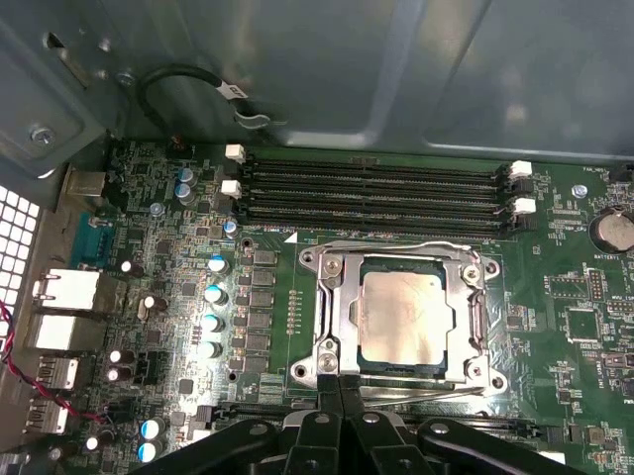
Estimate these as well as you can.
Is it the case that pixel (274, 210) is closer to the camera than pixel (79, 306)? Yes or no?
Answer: No.
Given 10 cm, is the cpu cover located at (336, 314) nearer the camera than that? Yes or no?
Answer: No.
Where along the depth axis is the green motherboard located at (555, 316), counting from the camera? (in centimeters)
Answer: Approx. 20 cm.
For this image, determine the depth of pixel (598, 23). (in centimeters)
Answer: Approx. 13 cm.
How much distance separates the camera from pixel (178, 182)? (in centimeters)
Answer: Approx. 21 cm.
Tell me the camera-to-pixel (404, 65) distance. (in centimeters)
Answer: Approx. 16 cm.
